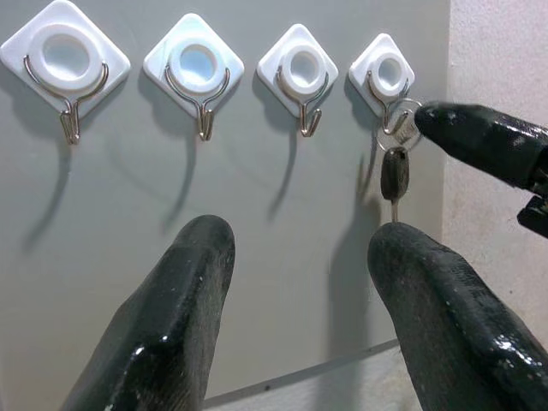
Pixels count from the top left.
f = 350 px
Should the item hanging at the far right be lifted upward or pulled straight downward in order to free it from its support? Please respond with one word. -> Upward
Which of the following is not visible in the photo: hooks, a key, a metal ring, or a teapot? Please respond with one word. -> Teapot
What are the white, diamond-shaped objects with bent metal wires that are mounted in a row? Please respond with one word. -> Hooks
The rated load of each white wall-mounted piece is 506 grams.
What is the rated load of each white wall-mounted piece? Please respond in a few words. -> 506 grams
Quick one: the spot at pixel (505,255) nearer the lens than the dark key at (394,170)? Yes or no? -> No.
